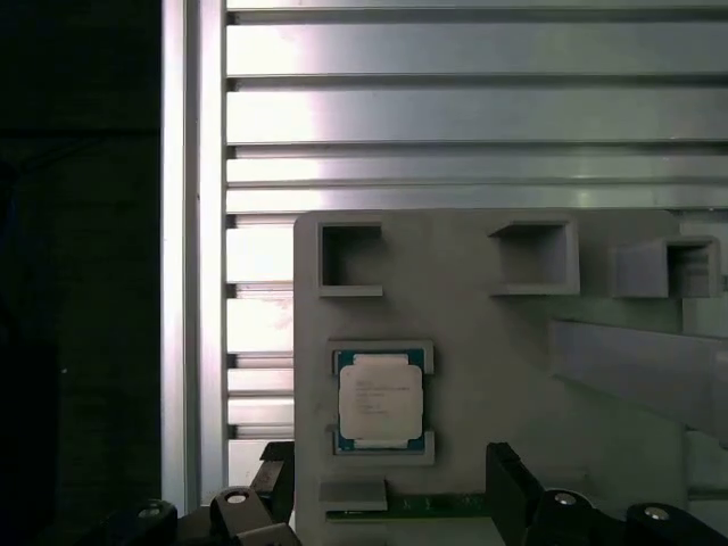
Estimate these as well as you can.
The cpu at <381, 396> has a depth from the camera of 0.234 metres.
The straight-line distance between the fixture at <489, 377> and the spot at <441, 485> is 0.065 metres.
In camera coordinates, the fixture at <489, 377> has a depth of 0.250 metres.
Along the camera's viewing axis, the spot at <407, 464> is 0.236 metres out.
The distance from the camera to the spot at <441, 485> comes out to 0.247 metres.
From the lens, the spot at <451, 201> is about 0.260 metres away.
